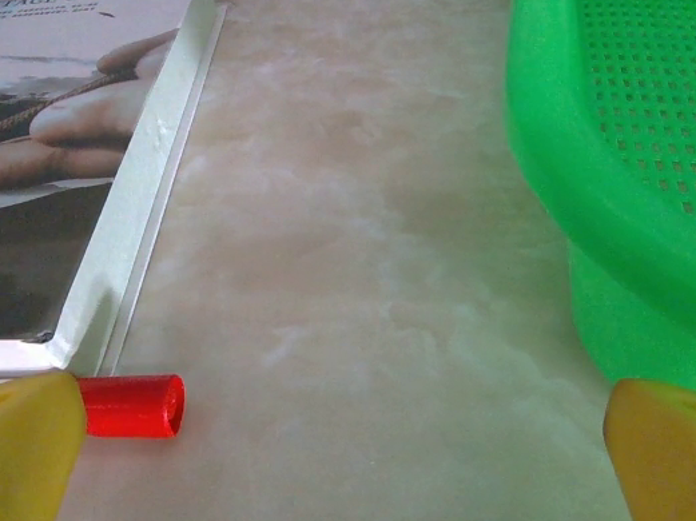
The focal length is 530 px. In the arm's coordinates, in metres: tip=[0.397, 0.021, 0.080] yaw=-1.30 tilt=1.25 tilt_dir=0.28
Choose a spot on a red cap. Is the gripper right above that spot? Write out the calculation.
Red cap: at (126, 406)
Spot straight below the gripper: (353, 515)
Offset right in the picture ≈ -0.065 m
Offset up in the picture ≈ 0.024 m
Picture right, in the arm's axes = (cos(yaw), sin(yaw)) = (cos(-1.30), sin(-1.30)) = (0.267, -0.964)
Picture up, in the arm's axes = (-sin(yaw), cos(yaw)) = (0.964, 0.267)
Move = offset right × picture right + offset up × picture up = -0.065 × (0.267, -0.964) + 0.024 × (0.964, 0.267) = (0.006, 0.069) m
New position = tip + move = (0.397, 0.021) + (0.006, 0.069) = (0.403, 0.090) m
Distance to move = √(0.006² + 0.069²) = 0.069 m
Lined up (within 0.02 m)? 0.069 ≥ 0.02, so no
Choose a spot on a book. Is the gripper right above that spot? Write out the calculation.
Book: at (63, 70)
Spot straight below the gripper: (353, 515)
Offset right in the picture ≈ -0.127 m
Offset up in the picture ≈ 0.170 m
Picture right, in the arm's axes = (cos(yaw), sin(yaw)) = (cos(-1.30), sin(-1.30)) = (0.267, -0.964)
Picture up, in the arm's axes = (-sin(yaw), cos(yaw)) = (0.964, 0.267)
Move = offset right × picture right + offset up × picture up = -0.127 × (0.267, -0.964) + 0.170 × (0.964, 0.267) = (0.130, 0.168) m
New position = tip + move = (0.397, 0.021) + (0.130, 0.168) = (0.527, 0.189) m
Distance to move = √(0.130² + 0.168²) = 0.212 m
Lined up (within 0.02 m)? 0.212 ≥ 0.02, so no
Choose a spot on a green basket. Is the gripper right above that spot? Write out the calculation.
Green basket: at (643, 54)
Spot straight below the gripper: (353, 515)
Offset right in the picture ≈ 0.154 m
Offset up in the picture ≈ 0.207 m
Picture right, in the arm's axes = (cos(yaw), sin(yaw)) = (cos(-1.30), sin(-1.30)) = (0.267, -0.964)
Picture up, in the arm's axes = (-sin(yaw), cos(yaw)) = (0.964, 0.267)
Move = offset right × picture right + offset up × picture up = 0.154 × (0.267, -0.964) + 0.207 × (0.964, 0.267) = (0.241, -0.093) m
New position = tip + move = (0.397, 0.021) + (0.241, -0.093) = (0.638, -0.072) m
Distance to move = √(0.241² + (-0.093)²) = 0.258 m
Lined up (within 0.02 m)? 0.258 ≥ 0.02, so no
